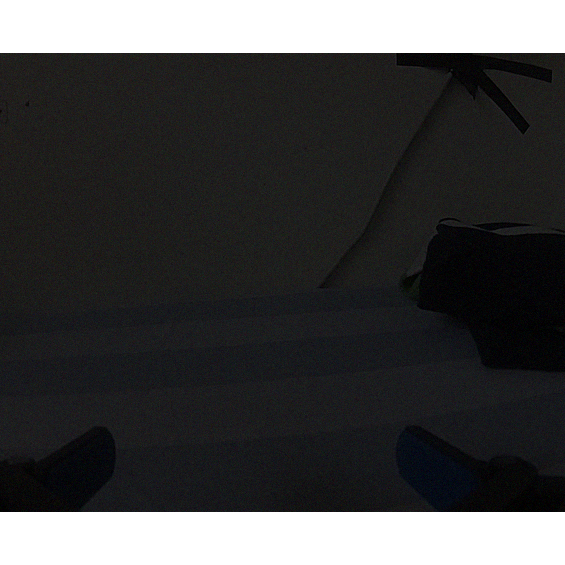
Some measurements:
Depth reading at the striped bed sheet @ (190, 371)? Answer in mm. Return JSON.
{"answer_mm": 297}
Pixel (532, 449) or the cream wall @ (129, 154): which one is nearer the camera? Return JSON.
{"answer": "pixel (532, 449)"}
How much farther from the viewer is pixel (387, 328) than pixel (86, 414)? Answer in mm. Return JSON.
{"answer_mm": 115}
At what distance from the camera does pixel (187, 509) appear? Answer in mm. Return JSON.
{"answer_mm": 180}
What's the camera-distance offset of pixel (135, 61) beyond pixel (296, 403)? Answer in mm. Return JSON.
{"answer_mm": 119}
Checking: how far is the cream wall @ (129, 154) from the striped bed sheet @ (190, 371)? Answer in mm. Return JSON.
{"answer_mm": 232}
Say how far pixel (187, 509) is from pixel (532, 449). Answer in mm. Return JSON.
{"answer_mm": 183}
